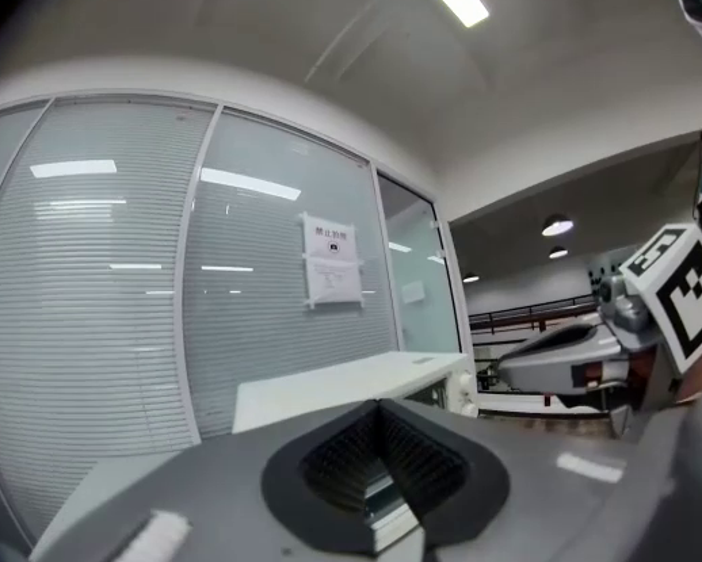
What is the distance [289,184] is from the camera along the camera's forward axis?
1017mm

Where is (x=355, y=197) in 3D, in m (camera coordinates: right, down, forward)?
(0.026, -0.545, 1.284)

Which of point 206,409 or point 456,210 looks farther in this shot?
point 456,210

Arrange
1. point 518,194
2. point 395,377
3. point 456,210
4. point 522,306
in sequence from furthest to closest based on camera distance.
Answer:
point 522,306
point 456,210
point 518,194
point 395,377

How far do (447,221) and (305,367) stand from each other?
6.541 ft

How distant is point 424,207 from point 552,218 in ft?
7.255

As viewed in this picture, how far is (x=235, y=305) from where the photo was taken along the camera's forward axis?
2.418 ft

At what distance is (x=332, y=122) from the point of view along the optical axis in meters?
1.347

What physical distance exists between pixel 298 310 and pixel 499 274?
6.503m

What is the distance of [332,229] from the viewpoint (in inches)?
43.05

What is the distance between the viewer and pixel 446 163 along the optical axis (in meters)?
2.081

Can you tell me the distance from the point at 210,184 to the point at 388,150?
4.928ft

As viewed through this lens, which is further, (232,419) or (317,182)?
(317,182)

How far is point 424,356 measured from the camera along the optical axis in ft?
1.336

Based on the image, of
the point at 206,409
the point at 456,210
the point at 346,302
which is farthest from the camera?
the point at 456,210

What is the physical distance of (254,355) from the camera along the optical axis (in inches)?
28.54

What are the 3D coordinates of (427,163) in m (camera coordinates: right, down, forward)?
(0.858, -1.392, 2.127)

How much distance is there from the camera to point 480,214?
1.847 metres

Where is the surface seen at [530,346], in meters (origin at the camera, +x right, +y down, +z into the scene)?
(0.156, 0.054, 0.133)

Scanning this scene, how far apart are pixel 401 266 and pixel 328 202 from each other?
683 mm

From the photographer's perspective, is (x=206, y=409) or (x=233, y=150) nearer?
(x=206, y=409)

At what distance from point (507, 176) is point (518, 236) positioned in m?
4.232

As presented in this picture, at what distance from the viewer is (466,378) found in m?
0.320
